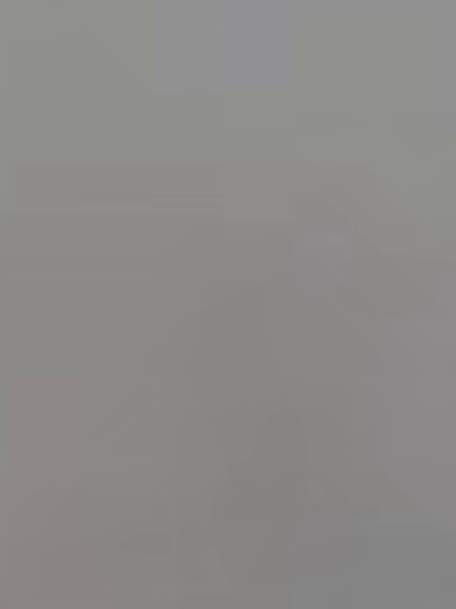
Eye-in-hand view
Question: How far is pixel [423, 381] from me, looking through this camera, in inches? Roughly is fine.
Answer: 9 in

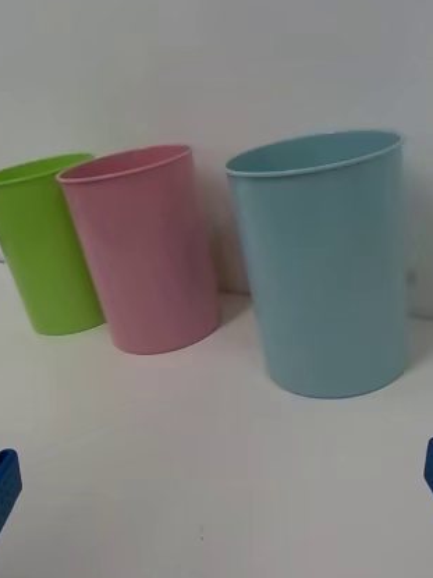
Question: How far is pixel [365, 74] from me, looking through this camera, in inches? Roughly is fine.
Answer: 22 in

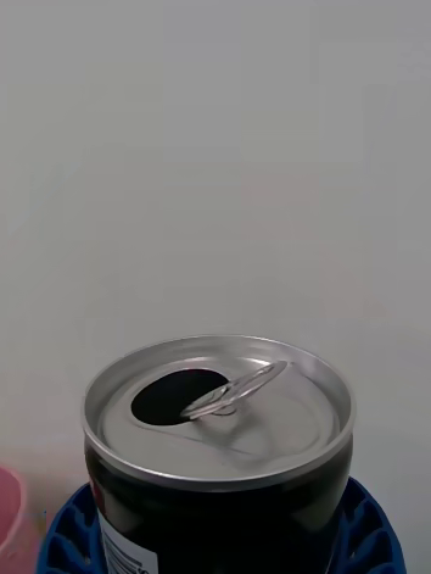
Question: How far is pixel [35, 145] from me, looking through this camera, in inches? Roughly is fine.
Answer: 11 in

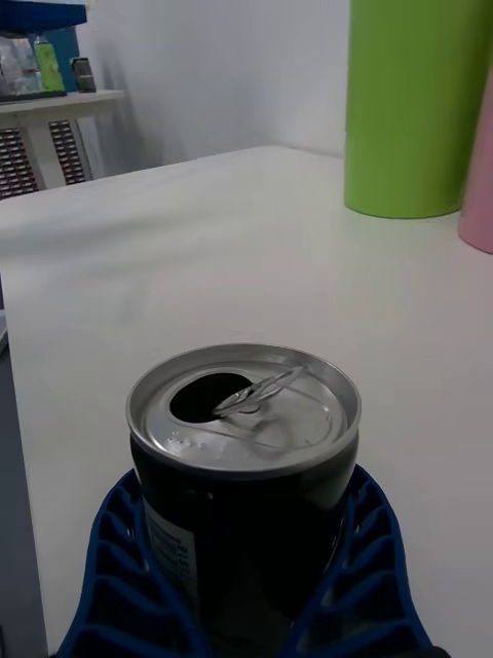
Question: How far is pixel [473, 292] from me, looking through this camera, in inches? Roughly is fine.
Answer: 13 in

